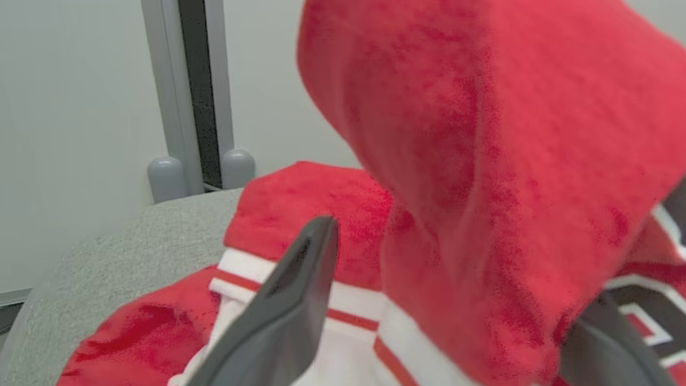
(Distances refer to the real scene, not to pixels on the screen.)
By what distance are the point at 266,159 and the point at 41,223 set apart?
0.264 metres

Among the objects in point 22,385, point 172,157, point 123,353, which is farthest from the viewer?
point 172,157

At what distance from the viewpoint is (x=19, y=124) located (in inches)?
22.19

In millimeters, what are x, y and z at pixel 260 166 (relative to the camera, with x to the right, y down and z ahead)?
(-107, -35, 681)

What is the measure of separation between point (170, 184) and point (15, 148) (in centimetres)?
15.5

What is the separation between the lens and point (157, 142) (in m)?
0.621

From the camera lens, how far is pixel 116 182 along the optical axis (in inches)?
24.89

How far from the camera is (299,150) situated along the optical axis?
685mm

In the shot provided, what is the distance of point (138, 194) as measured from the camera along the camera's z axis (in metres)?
0.649

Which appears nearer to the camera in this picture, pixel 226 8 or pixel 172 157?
pixel 226 8

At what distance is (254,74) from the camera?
0.610 m

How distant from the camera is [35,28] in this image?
1.705ft

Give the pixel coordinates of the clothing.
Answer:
(502, 152)

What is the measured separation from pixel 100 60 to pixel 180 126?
0.107m

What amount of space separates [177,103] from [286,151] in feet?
0.468

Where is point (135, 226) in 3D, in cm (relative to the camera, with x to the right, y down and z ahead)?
(-13.4, 2.3, 34.8)

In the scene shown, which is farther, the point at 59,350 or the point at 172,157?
the point at 172,157

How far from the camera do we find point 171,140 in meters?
0.629
